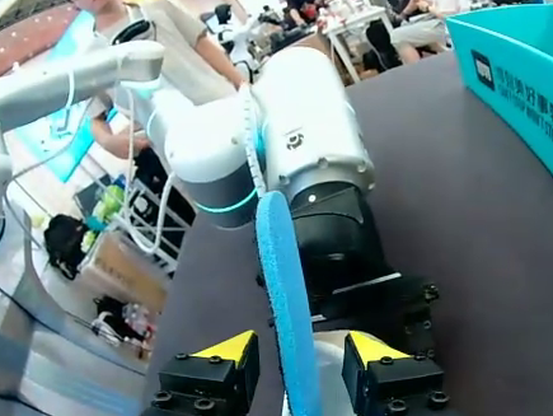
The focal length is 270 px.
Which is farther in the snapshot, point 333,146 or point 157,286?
point 157,286

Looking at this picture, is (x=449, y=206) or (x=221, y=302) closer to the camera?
(x=449, y=206)

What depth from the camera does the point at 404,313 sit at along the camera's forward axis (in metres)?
0.15

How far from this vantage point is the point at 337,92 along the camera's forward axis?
240 mm

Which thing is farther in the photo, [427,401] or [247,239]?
[247,239]

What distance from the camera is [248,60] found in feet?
9.00

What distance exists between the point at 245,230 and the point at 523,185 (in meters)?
0.42

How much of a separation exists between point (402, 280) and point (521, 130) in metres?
0.28

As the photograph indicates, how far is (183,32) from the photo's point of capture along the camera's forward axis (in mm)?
816

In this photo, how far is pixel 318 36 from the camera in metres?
2.02

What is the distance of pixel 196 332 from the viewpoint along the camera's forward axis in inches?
14.16

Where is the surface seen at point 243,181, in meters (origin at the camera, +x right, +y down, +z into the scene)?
(-0.034, -0.028, 0.277)

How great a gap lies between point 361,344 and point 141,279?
6.941 feet

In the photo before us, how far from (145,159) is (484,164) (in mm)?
2212

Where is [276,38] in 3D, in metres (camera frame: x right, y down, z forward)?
(-0.042, -1.740, 2.356)

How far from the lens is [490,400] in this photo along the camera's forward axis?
0.11m

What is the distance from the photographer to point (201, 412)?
0.193 feet

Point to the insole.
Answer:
[291, 342]
